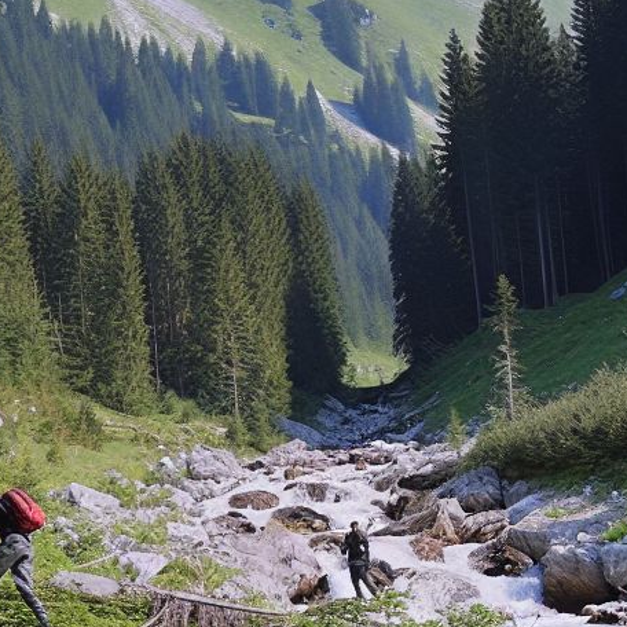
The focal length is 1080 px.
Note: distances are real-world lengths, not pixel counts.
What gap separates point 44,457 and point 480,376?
102ft

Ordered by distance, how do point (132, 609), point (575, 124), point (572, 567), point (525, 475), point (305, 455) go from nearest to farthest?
1. point (132, 609)
2. point (572, 567)
3. point (525, 475)
4. point (305, 455)
5. point (575, 124)

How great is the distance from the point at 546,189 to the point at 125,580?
56238mm

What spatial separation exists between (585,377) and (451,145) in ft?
108

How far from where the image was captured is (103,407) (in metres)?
56.4

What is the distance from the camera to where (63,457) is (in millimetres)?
34202

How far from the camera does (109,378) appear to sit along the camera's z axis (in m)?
58.7

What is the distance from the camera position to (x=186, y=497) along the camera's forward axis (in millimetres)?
38136

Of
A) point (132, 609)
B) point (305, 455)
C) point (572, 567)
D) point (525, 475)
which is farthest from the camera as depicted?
point (305, 455)

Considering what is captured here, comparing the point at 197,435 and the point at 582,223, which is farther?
the point at 582,223

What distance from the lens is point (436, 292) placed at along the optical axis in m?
79.6

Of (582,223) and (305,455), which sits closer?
(305,455)

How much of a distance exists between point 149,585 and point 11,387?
106 feet

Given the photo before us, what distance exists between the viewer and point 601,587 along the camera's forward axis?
77.7 ft

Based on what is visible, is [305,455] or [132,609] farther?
[305,455]

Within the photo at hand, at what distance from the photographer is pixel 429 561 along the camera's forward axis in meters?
27.9

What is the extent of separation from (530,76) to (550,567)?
163 feet

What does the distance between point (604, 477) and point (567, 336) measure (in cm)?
2518

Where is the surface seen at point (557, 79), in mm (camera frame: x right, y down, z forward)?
(14441, -13874, 68467)

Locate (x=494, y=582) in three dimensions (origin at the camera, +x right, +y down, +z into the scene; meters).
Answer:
(4.23, 6.34, 25.55)

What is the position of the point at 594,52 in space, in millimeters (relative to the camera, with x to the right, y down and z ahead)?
(15435, -14299, 63813)

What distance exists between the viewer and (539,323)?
2401 inches

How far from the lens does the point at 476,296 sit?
2954 inches
